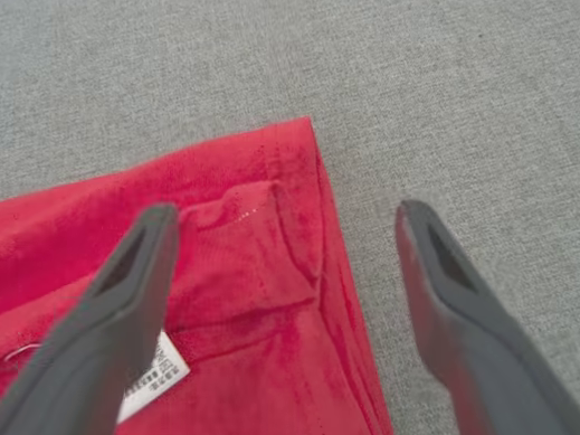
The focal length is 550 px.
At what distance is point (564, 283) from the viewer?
0.171 m

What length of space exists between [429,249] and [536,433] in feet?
0.122

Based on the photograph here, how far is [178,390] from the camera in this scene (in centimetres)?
17.8

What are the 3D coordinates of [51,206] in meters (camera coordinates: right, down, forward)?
(-0.087, -0.004, 0.203)

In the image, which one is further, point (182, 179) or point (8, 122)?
point (8, 122)

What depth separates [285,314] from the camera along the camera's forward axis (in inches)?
7.16

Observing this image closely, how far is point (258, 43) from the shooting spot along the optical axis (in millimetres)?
234

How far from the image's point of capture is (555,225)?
0.180 meters

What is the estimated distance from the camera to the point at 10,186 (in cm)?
21.5

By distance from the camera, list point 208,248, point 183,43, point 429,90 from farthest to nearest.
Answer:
point 183,43
point 429,90
point 208,248

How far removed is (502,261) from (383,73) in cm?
8.8

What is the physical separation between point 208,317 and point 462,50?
14.3 centimetres

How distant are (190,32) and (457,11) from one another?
116 millimetres

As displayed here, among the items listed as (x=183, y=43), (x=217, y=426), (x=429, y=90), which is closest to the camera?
(x=217, y=426)

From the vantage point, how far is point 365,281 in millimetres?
185

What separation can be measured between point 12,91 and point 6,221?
6.8cm

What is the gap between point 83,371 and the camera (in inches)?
2.88

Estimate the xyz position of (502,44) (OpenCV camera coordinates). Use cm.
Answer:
(8.6, -7.0, 21.7)

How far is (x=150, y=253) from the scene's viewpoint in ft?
0.313

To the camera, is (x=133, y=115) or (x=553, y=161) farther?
(x=133, y=115)

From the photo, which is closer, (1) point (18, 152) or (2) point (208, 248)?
(2) point (208, 248)

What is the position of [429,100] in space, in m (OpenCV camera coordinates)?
(0.054, -0.045, 0.208)
